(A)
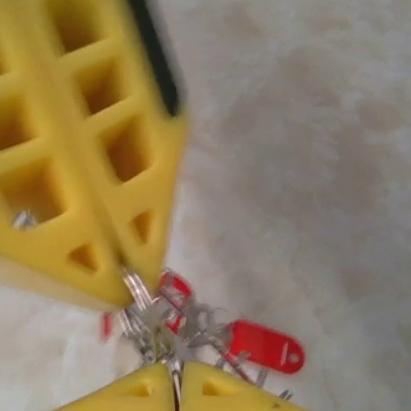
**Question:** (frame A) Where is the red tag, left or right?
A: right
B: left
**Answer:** A

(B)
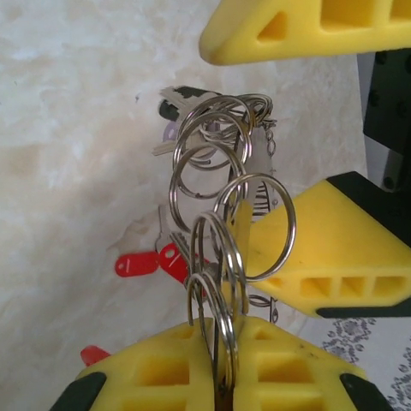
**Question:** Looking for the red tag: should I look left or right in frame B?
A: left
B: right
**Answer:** A

